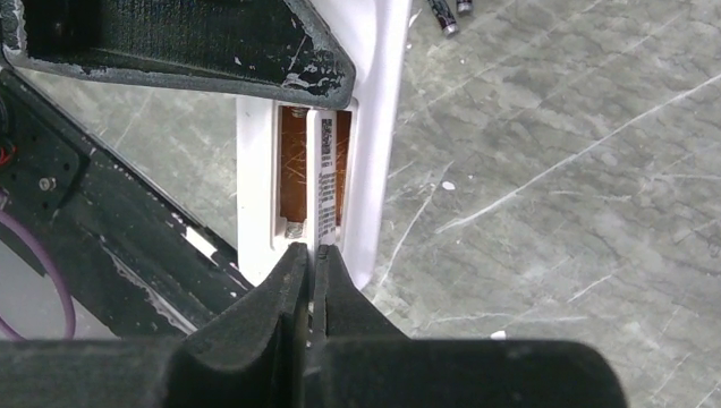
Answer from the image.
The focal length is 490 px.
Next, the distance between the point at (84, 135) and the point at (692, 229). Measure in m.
0.439 m

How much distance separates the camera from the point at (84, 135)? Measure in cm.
38.8 cm

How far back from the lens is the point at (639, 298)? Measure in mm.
316 mm

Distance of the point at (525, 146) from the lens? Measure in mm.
320 mm

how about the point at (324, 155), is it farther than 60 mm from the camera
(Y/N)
Y

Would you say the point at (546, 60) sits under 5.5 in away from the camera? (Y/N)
N

